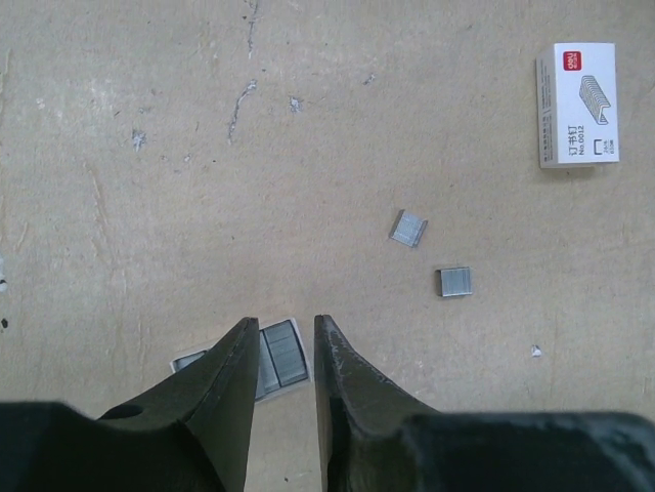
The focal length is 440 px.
The real-world distance between the spot at pixel (399, 23) and the spot at pixel (497, 49) is approximately 0.05 m.
From the camera's viewpoint, the farther of the spot at pixel (205, 249) and the spot at pixel (363, 365) is the spot at pixel (205, 249).
The spot at pixel (363, 365) and the spot at pixel (129, 221) are 0.14 m apart.
